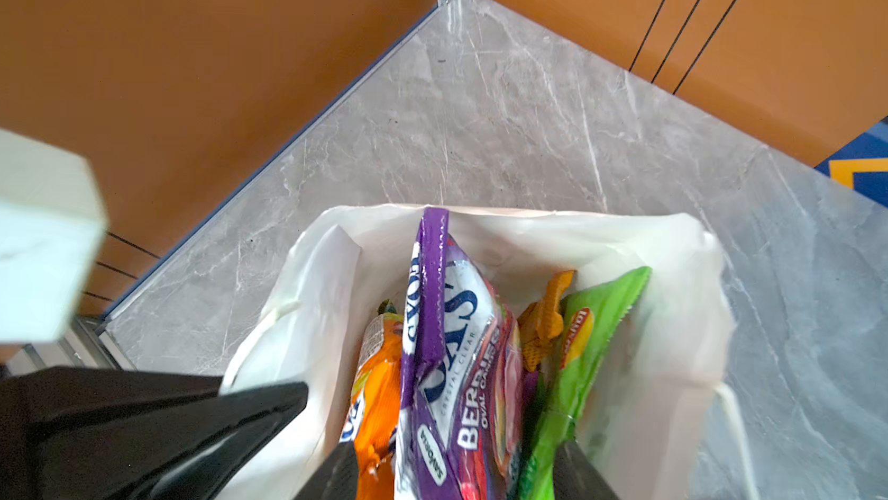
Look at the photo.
Asked to hand over the left-hand one of the two as seen in the picture, which would you give, the green packet at [589, 345] or the purple packet at [454, 345]?
The purple packet

Which side of the orange packet at [382, 382], left or right from the camera's view, is nearer to the green packet at [589, 345] for a hand to reach in?
Right

